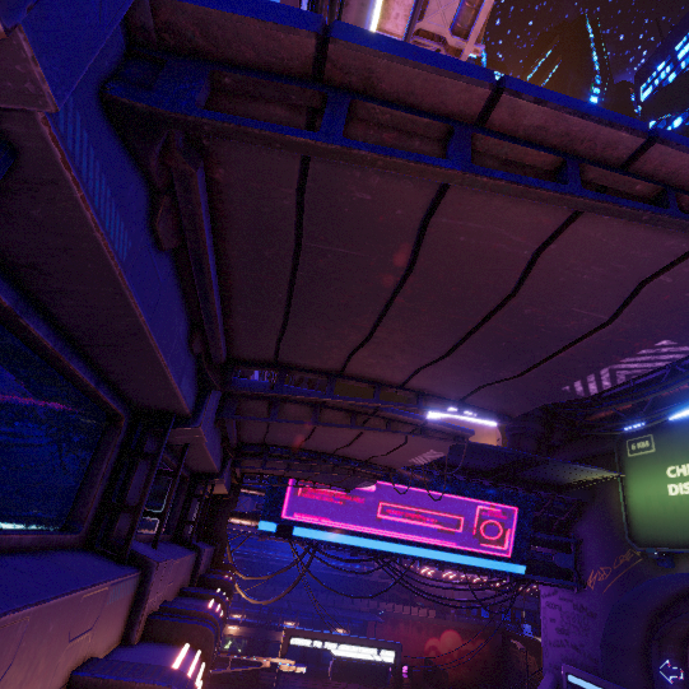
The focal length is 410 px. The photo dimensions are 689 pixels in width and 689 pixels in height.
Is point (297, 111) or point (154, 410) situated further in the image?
point (154, 410)

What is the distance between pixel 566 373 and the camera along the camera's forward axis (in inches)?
171

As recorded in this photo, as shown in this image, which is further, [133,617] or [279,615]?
[279,615]

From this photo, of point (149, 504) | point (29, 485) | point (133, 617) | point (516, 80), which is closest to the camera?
point (516, 80)

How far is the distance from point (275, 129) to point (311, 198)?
2.82 ft

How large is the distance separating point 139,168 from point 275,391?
3.25 meters

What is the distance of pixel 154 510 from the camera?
7.04 meters

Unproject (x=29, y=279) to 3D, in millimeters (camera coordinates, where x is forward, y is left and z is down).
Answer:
(2216, 1702, -347)

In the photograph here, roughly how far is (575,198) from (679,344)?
92.3 inches

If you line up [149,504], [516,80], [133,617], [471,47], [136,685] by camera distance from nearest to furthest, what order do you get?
[516,80] → [136,685] → [133,617] → [149,504] → [471,47]

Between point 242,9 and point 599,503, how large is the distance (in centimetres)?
2684

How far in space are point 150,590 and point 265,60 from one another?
477cm

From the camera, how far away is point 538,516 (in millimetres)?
23447

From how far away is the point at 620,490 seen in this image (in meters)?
20.0

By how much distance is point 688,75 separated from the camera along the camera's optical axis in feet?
243

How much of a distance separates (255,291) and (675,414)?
821 inches

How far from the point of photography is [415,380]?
5203 millimetres

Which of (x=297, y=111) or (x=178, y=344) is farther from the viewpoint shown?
(x=178, y=344)

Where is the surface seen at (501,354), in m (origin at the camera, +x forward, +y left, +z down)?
(4.26, -1.63, 0.12)

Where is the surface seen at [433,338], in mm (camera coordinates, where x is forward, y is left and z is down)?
(4184, -912, -56)

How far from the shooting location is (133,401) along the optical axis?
4.18 metres

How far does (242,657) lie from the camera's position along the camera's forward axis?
33.5 feet

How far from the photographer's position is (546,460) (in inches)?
716
